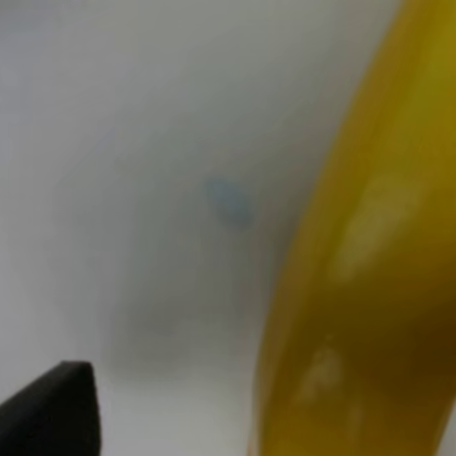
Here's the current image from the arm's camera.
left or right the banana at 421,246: right
